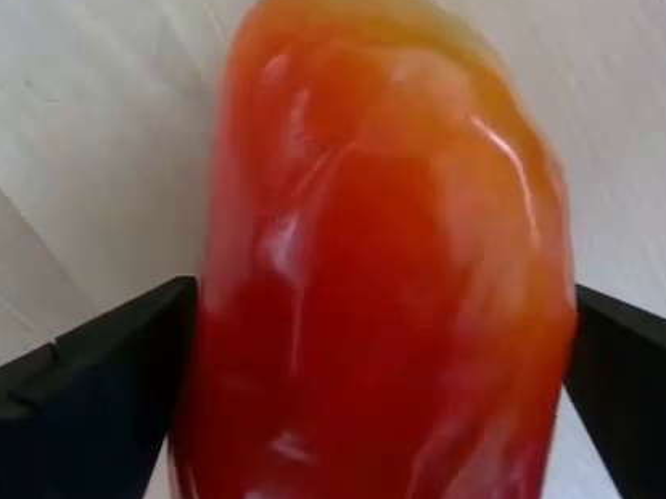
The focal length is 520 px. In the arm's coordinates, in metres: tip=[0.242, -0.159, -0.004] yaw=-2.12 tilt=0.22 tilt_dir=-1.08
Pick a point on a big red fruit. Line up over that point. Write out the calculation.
Big red fruit: at (377, 248)
Going straight down, the gripper lands at: (378, 302)
Error right in the image ≈ -0.008 m
Error up in the image ≈ 0.021 m
Image right, in the arm's axes = (cos(yaw), sin(yaw)) = (cos(-2.12), sin(-2.12)) = (-0.522, -0.853)
Image up, in the arm's axes = (-sin(yaw), cos(yaw)) = (0.853, -0.522)
Move = error right · image right + error up · image up = -0.008 · (-0.522, -0.853) + 0.021 · (0.853, -0.522) = (0.022, -0.004) m
Target = tip + move = (0.242, -0.159) + (0.022, -0.004) = (0.264, -0.163) m
Length of the move = √(0.022² + (-0.004)²) = 0.022 m
Lined up before the move (within 0.02 m)? 0.022 ≥ 0.02, so no
